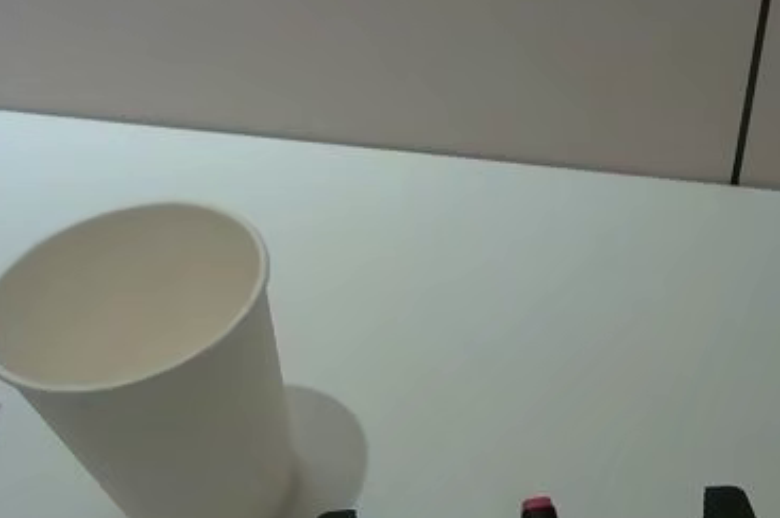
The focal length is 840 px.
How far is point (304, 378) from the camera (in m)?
0.38
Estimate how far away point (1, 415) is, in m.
0.38
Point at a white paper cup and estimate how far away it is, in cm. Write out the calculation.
Pixel: (130, 330)
Opposite edges: (60, 232), (291, 482)
Size in the image = sqrt((291 - 60)**2 + (482 - 232)**2) = 340 px
True size ~ 12.2 cm
Depth = focal length * true size / size in the image = 840 * 12.2 / 340 = 30.1 cm
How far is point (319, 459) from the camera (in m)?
0.35
